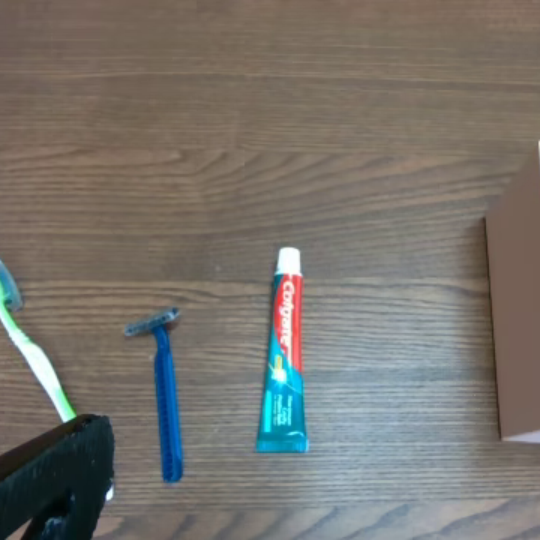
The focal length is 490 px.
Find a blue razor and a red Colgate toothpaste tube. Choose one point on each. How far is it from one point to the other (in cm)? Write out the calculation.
Blue razor: pixel (152, 324), depth: about 34.7 cm
Red Colgate toothpaste tube: pixel (282, 435), depth: about 32.5 cm
Gap across the image: about 12.0 cm
Depth gap = 34.7 - 32.5 = 2.2 cm
Straight-line distance = sqrt(gap across the image^2 + depth gap^2) = sqrt(12.0^2 + 2.2^2) = 12.2 cm
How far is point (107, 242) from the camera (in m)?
0.377
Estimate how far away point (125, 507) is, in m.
0.306
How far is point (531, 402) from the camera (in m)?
0.301
